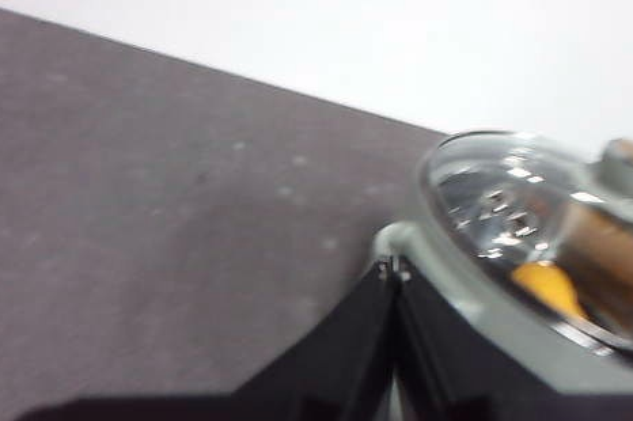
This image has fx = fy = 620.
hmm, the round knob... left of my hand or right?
right
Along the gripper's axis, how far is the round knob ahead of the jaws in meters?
~0.222 meters
